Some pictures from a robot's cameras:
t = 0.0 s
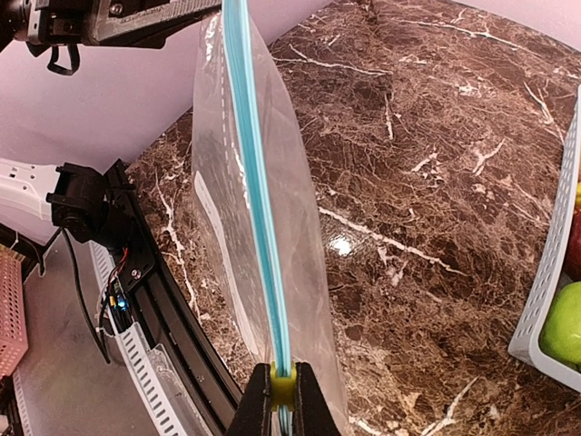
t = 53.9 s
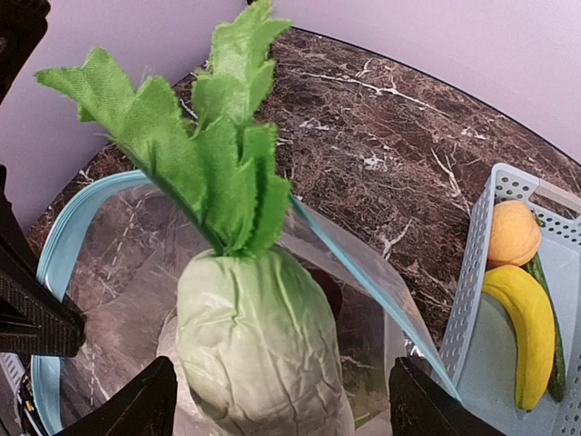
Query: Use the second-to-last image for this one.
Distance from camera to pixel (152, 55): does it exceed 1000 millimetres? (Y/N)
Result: N.
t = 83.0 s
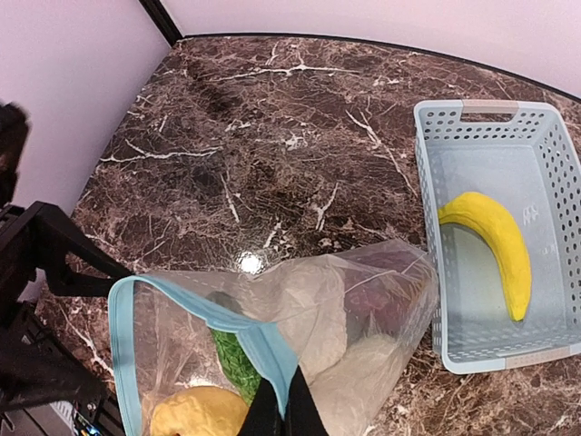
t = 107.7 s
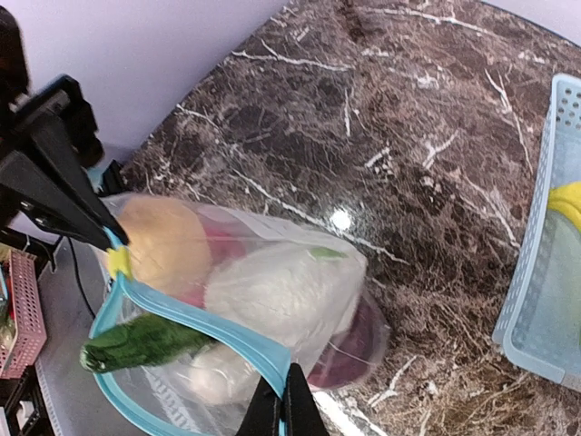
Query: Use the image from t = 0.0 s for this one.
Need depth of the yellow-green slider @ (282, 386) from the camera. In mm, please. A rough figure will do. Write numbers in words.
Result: Eighty-one millimetres.
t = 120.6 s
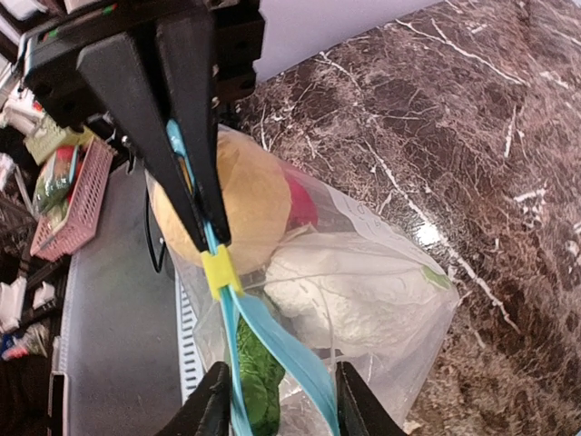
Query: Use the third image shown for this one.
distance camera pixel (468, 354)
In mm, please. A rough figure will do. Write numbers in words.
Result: Two hundred sixty-one millimetres.
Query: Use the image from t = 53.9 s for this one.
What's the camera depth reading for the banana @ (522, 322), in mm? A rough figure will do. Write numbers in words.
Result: Two hundred thirty-nine millimetres.
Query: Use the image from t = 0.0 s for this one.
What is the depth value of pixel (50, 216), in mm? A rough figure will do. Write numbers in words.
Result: Three hundred thirty millimetres.
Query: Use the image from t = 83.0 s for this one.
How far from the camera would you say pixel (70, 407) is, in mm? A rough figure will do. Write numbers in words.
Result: Three hundred eighty-two millimetres.
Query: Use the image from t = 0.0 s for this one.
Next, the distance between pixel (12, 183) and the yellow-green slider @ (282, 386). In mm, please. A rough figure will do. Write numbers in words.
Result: Four hundred twelve millimetres.
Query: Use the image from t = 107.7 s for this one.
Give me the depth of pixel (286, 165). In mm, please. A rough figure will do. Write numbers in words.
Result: Four hundred twenty millimetres.
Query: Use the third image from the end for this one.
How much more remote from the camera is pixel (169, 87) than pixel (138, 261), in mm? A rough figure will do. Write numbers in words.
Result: One hundred thirty-one millimetres.
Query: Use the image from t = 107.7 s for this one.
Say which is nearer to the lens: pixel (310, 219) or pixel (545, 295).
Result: Pixel (545, 295).
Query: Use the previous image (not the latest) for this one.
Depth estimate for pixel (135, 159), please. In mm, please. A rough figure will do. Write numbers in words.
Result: Five hundred eighty-nine millimetres.
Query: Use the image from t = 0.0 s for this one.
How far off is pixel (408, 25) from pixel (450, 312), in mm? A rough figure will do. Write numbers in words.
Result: Four hundred seventy-nine millimetres.
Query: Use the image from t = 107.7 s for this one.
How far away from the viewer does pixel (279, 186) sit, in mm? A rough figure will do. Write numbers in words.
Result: Four hundred thirteen millimetres.
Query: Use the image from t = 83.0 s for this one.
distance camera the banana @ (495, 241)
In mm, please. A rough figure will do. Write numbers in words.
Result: Two hundred seventy-seven millimetres.
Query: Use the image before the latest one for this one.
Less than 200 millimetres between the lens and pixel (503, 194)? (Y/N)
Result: N.
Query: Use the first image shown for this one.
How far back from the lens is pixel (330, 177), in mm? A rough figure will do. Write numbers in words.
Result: Three hundred sixty-six millimetres.
